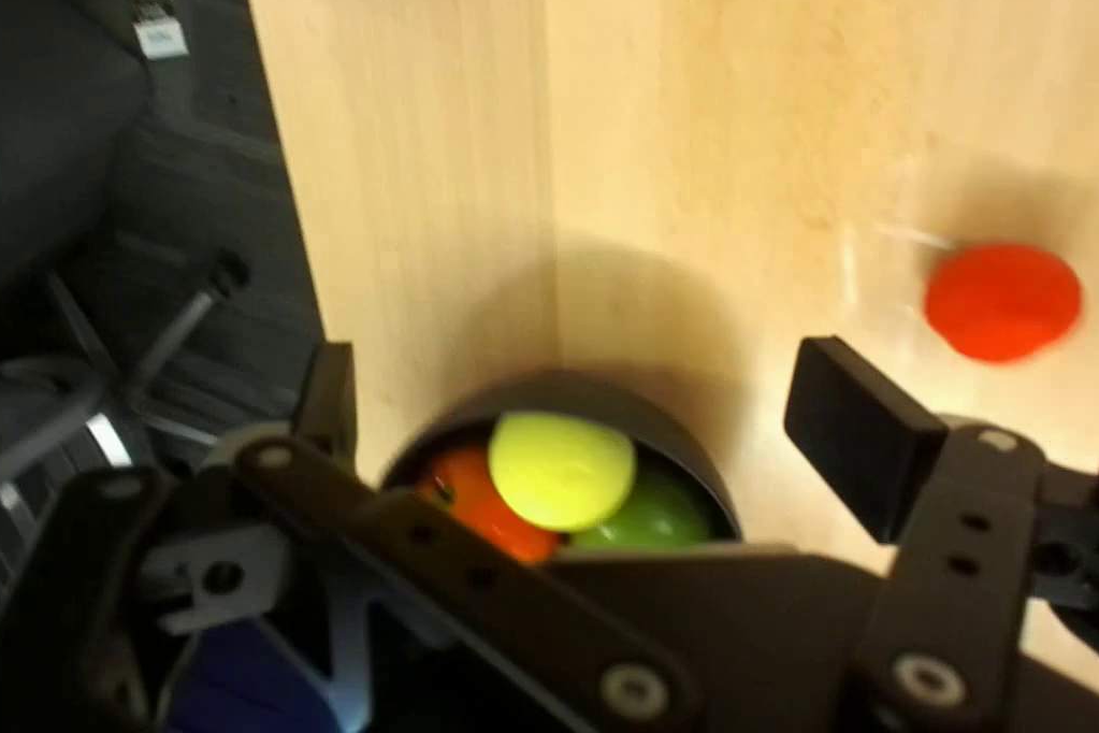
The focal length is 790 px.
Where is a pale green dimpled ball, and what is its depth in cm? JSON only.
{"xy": [561, 460], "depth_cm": 32.1}
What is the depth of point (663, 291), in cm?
34.0
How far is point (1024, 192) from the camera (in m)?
0.278
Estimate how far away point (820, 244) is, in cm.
30.9
